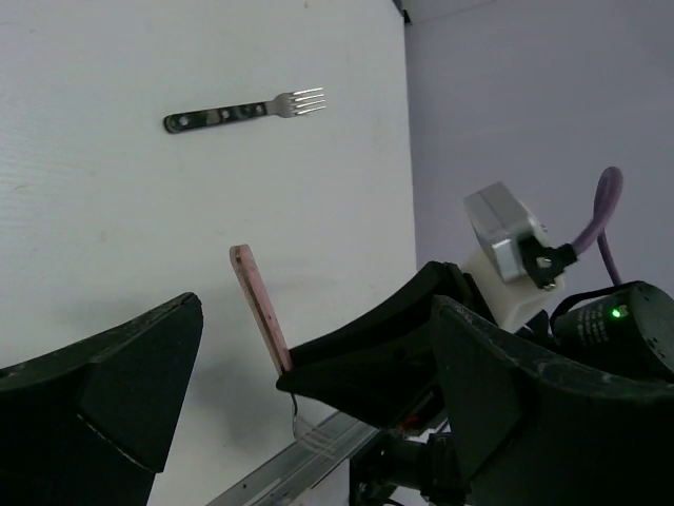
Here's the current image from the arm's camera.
the dark-handled fork @ <291, 104> L-R distance from jaws = 3.7 centimeters to the left
